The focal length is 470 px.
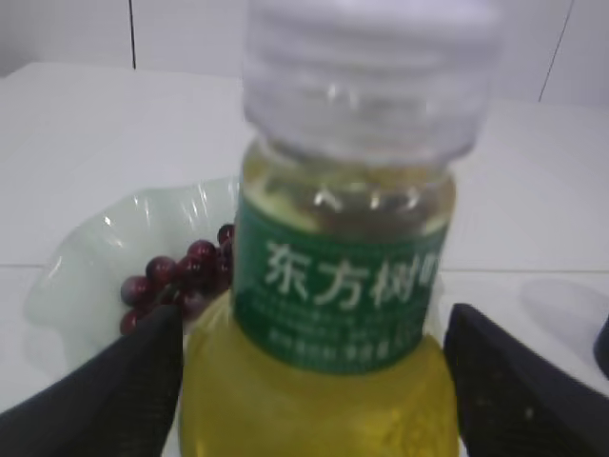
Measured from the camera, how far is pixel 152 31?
824 mm

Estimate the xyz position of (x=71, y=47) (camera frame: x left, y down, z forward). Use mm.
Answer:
(407, -289, 825)

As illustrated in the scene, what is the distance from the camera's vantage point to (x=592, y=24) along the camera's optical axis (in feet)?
2.968

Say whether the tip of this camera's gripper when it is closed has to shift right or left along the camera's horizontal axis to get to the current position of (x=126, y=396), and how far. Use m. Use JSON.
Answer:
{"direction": "left", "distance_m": 0.035}

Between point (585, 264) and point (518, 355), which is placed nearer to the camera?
point (518, 355)

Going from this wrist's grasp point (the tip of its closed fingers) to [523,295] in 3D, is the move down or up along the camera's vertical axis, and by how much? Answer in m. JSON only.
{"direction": "down", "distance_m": 0.028}

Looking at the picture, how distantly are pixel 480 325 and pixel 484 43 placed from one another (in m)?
0.921

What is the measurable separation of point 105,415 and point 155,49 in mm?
860

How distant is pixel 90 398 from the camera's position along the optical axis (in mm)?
77

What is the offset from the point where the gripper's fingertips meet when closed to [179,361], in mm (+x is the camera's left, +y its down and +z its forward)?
(34, 1, -4)

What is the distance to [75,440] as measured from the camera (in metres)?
0.068

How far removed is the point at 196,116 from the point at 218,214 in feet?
1.181

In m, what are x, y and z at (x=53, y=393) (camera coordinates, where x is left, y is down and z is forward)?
(0.041, 0.030, 0.078)

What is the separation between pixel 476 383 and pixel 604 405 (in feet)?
0.091

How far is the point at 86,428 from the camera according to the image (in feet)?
0.232

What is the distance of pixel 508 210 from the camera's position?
0.501 m

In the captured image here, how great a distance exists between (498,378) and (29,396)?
0.797ft

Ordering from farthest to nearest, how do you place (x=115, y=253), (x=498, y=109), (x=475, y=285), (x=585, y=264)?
(x=498, y=109)
(x=585, y=264)
(x=475, y=285)
(x=115, y=253)

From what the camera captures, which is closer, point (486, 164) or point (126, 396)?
point (126, 396)

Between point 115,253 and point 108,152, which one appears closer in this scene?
point 115,253

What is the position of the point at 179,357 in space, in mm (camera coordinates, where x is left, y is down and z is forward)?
(31, 36, 116)

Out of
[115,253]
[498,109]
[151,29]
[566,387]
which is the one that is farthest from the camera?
[498,109]

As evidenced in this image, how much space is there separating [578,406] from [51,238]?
0.380 meters

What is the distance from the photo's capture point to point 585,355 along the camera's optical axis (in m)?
0.310

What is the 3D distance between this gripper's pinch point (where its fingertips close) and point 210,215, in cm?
24.5

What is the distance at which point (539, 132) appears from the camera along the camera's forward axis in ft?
2.563

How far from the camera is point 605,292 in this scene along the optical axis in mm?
380
